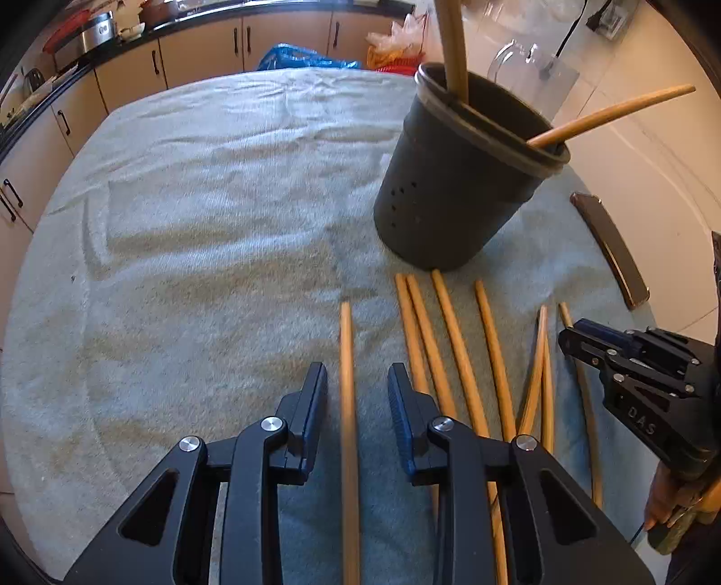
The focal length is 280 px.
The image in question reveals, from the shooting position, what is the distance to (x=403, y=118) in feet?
0.81

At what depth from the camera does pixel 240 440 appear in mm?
68

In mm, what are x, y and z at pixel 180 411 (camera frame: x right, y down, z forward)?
(-86, 54, 107)

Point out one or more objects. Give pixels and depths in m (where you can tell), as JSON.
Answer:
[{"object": "flat dark slab", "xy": [608, 252]}, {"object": "black utensil holder", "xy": [450, 203], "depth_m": 0.117}, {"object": "single chopstick", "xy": [346, 382], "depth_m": 0.126}, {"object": "grey-green cloth", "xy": [202, 225], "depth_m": 0.153}]

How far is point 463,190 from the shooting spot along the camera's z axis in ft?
0.35

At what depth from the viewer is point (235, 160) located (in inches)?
7.20

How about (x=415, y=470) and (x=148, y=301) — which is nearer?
(x=415, y=470)

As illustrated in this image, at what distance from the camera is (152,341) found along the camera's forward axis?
117 millimetres

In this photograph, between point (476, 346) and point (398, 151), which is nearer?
point (398, 151)

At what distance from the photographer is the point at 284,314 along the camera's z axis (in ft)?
0.45

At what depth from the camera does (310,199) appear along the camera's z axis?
17.4 centimetres

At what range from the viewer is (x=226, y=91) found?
9.42 inches

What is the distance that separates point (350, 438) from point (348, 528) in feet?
0.15

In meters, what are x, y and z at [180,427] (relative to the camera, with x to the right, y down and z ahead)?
(-0.085, 0.061, 0.103)

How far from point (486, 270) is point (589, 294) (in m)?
0.13

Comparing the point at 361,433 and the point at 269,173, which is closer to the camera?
the point at 361,433

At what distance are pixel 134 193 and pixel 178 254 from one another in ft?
0.30

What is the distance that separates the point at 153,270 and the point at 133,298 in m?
0.02
